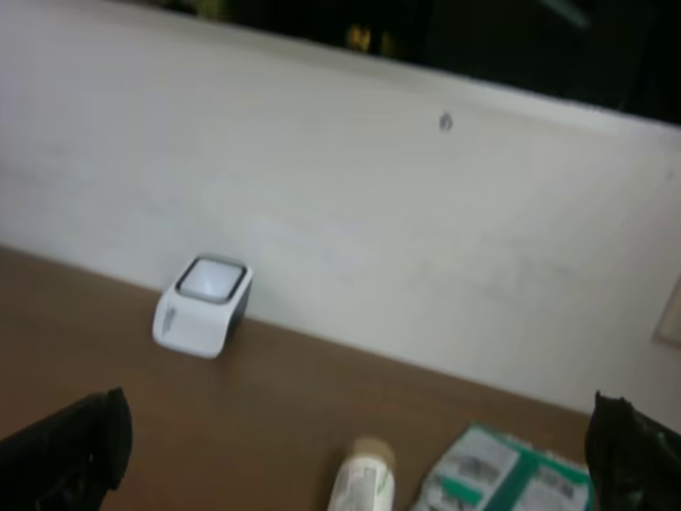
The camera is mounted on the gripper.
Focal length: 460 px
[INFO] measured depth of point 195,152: 64.4 cm
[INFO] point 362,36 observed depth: 59.7 cm
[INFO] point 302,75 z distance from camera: 59.2 cm
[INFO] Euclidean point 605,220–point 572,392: 24.5 cm
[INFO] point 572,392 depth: 63.7 cm
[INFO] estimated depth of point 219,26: 59.5 cm
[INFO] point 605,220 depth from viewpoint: 57.4 cm
